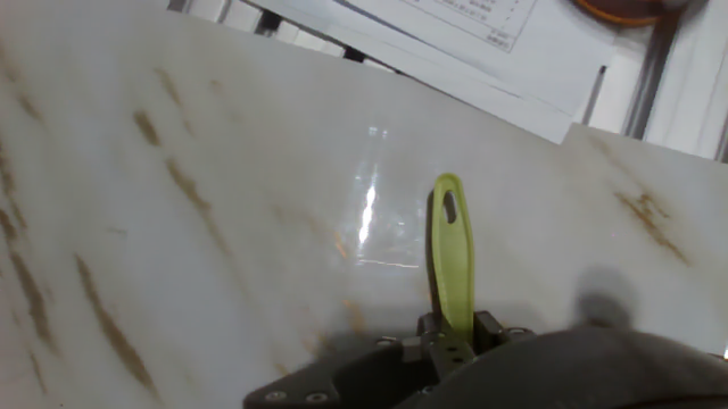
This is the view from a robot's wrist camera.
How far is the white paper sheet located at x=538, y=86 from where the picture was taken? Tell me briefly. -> Around 24.3 cm.
